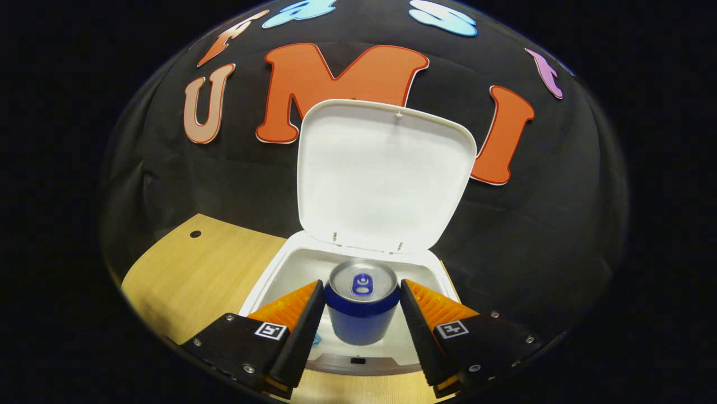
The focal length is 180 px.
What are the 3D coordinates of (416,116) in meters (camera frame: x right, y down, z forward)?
(0.049, -0.090, 0.133)

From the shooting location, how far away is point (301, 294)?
11.6cm

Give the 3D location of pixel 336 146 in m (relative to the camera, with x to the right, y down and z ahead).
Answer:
(-0.022, -0.065, 0.160)

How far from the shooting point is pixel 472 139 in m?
0.13

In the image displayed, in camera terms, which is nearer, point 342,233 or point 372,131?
point 372,131

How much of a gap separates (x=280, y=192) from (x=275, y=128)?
0.618ft

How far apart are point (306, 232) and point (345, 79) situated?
0.31 m

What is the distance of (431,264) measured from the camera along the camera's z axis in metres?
0.19

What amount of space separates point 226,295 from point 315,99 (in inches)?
21.12

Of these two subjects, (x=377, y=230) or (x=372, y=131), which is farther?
(x=377, y=230)

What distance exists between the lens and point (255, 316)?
0.08m

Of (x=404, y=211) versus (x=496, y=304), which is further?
(x=496, y=304)

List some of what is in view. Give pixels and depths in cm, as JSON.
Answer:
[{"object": "pop can", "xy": [362, 308], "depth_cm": 10.1}, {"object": "open bin", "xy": [263, 283], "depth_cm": 13.6}]

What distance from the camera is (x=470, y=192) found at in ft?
1.25

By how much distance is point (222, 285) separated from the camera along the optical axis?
1.039 ft

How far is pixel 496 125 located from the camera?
269 millimetres

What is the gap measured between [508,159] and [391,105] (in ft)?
1.25

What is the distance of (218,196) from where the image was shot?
1.561 feet
